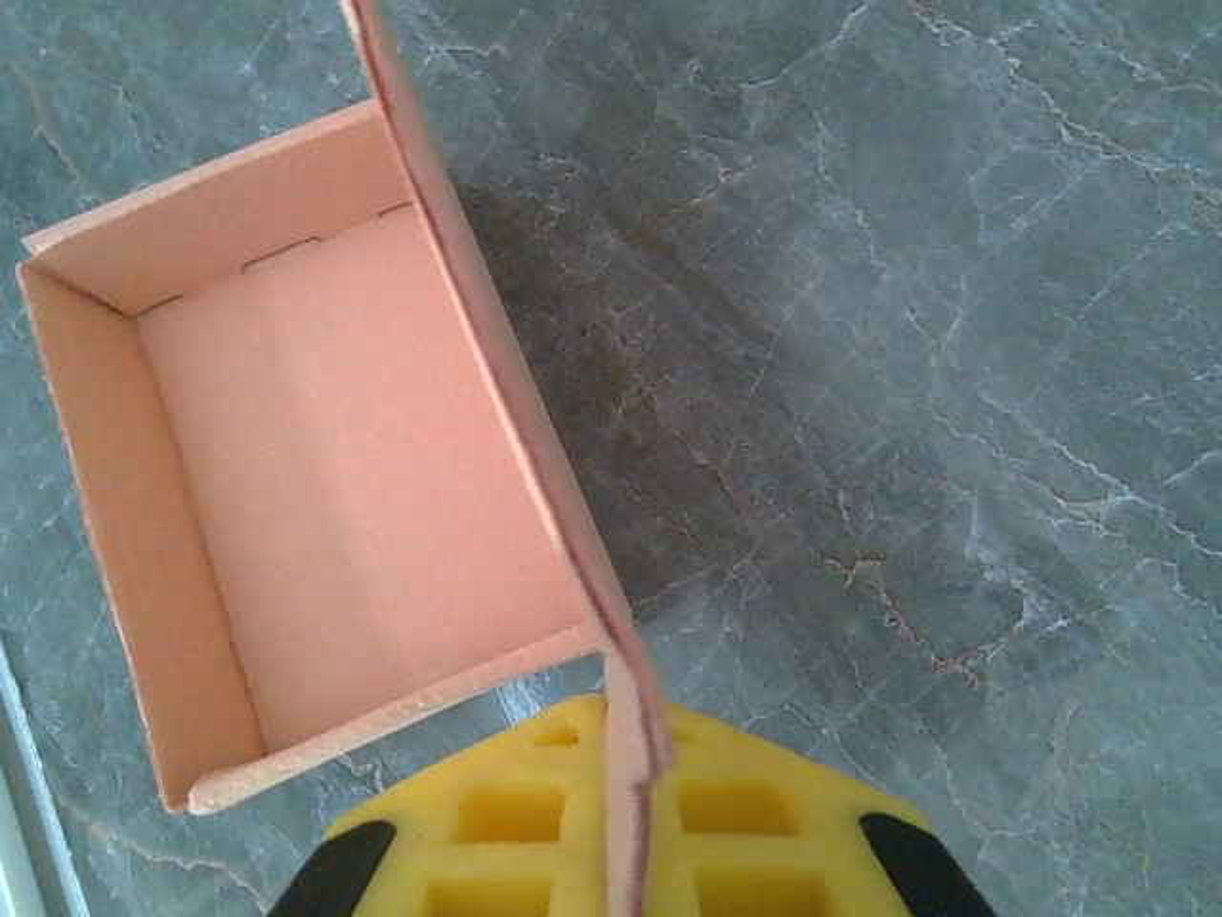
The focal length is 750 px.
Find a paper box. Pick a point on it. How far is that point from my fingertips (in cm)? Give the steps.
Where the fingertips would meet: at (621, 733), depth ≈ 9.3 cm
Paper box: at (302, 415), depth ≈ 22.3 cm
Forward = object depth − fingertip depth = 22.3 − 9.3 = 13.0 cm
Right of the fingertips ≈ -9.5 cm
Down from the fingertips ≈ -4.6 cm
Total distance = √(forward² + right² + down²) = √(13.0² + (-9.5)² + (-4.6)²) = 16.7 cm
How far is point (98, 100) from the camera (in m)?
0.286
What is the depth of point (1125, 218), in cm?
17.1
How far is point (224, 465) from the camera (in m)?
0.222
